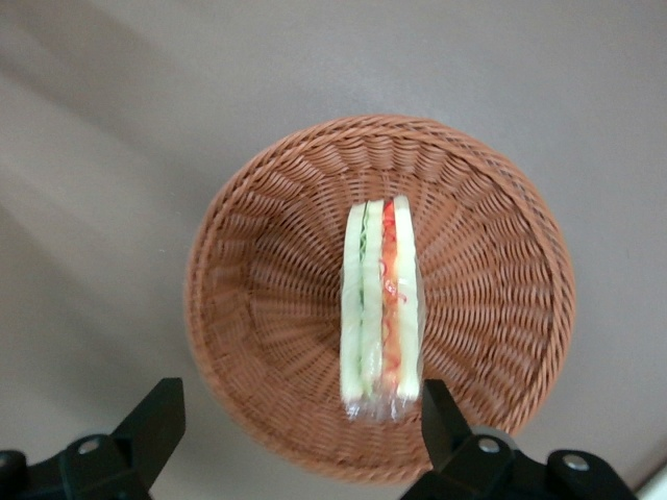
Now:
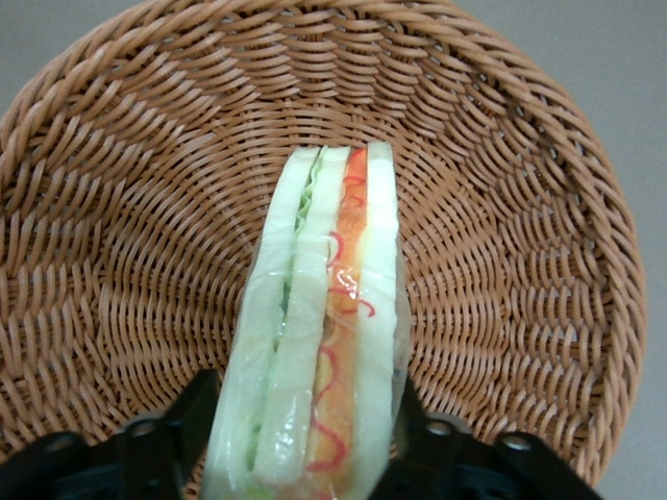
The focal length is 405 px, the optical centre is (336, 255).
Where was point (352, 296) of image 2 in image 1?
[393, 294]
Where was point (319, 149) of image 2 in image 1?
[365, 204]
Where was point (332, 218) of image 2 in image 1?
[379, 251]
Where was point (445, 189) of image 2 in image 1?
[447, 210]
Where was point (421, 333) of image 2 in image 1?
[445, 300]
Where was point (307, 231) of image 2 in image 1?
[367, 261]
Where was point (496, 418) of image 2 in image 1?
[501, 345]
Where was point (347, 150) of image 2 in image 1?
[382, 203]
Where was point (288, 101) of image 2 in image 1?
[342, 174]
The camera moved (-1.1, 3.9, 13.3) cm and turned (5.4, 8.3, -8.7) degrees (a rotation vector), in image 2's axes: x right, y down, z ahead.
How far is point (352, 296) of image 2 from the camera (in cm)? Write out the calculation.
Match in image 1: (393, 294)
Lens distortion: small
With the camera's turn undone = (393, 294) rotated by (-5.4, -8.3, 8.7) degrees = (325, 336)
Parallax in y = 336 - 296 = 40 px
Pixels from centre = 336 - 255 = 81 px
Depth = (focal length × move down - pixels from centre × move ahead) / parallax = (405 × 3.9 - 81 × 13.3) / 40 = (1579.5 - 1077.3) / 40 = 502.2 / 40 = 12.6 cm
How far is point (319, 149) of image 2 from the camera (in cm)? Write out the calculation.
Match in image 1: (365, 204)
Lens distortion: small
With the camera's turn undone = (365, 204) rotated by (-5.4, -8.3, 8.7) degrees = (311, 243)
Parallax in y = 243 - 149 = 94 px
Pixels from centre = 243 - 255 = -12 px
Depth = (focal length × move down - pixels from centre × move ahead) / parallax = (405 × 3.9 - (-12) × 13.3) / 94 = (1579.5 - (-159.6)) / 94 = 1739.1 / 94 = 18.5 cm
